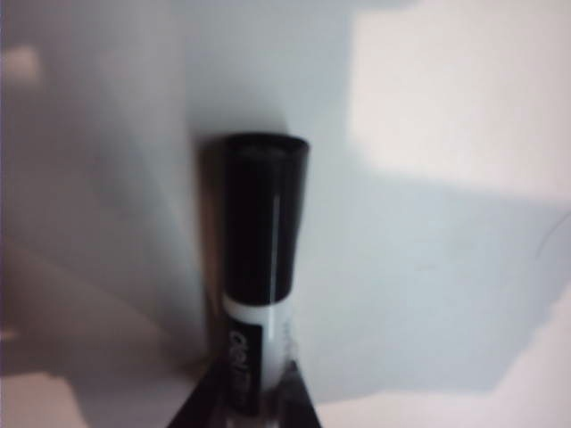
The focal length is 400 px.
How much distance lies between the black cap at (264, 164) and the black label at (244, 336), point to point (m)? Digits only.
0.038
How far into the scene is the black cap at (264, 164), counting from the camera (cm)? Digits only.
6.8
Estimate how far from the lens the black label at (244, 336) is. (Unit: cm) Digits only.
8.4
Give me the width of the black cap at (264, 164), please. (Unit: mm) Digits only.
14
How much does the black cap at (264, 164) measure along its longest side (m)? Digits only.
0.033
